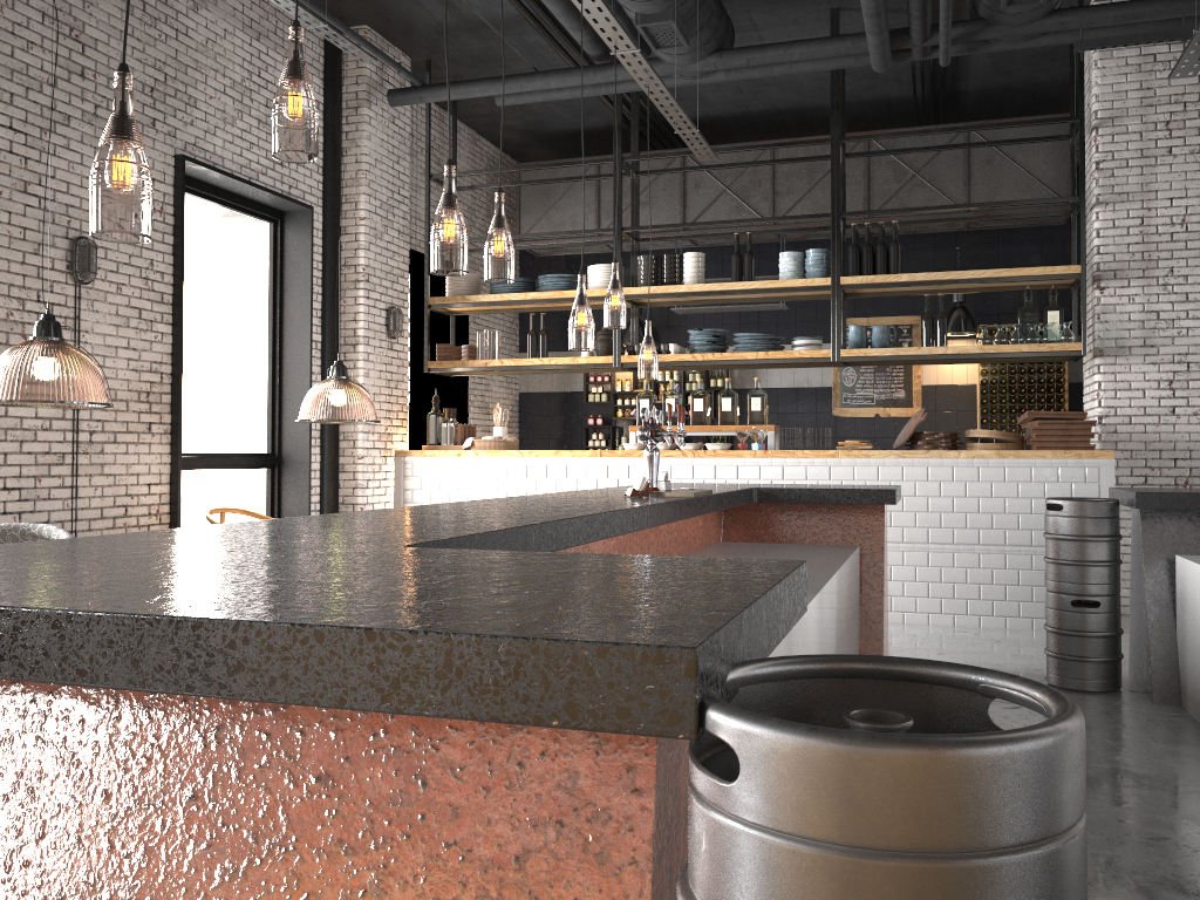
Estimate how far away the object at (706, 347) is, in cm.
921.8
